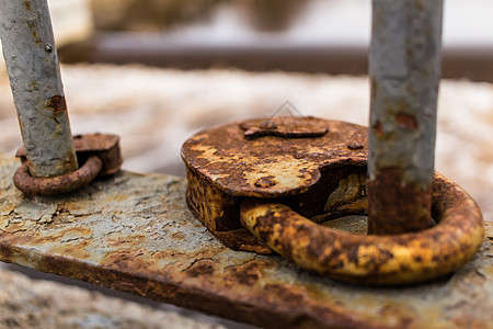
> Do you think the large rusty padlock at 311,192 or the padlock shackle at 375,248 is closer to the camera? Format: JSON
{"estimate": "padlock shackle"}
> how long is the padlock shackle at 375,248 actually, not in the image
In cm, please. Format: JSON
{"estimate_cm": 6.0}
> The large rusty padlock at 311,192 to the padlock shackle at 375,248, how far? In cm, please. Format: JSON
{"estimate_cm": 4.0}
